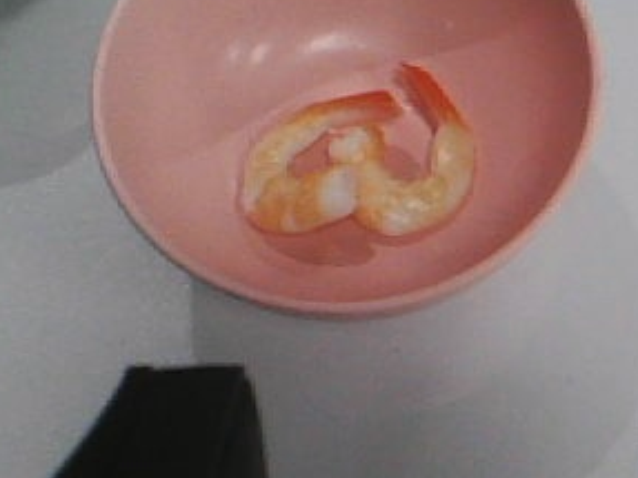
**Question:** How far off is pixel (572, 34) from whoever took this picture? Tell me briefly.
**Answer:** 29.3 centimetres or so.

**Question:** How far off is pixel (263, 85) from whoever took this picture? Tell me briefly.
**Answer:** 34.0 centimetres or so.

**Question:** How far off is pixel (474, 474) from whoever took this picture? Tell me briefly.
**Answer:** 30.8 centimetres or so.

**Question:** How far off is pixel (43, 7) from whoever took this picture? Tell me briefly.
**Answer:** 37.9 centimetres or so.

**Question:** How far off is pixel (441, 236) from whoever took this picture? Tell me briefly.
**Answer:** 32.2 centimetres or so.

